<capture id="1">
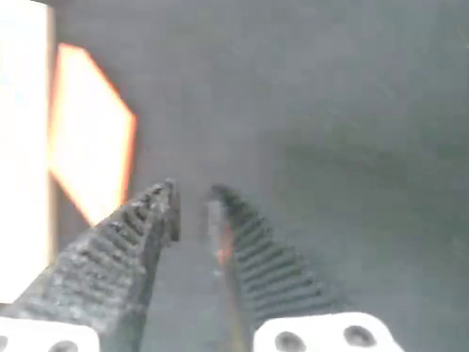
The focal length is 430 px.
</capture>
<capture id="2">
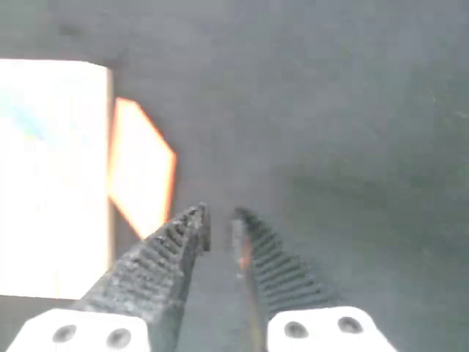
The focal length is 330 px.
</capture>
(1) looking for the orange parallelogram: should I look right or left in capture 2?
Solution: left
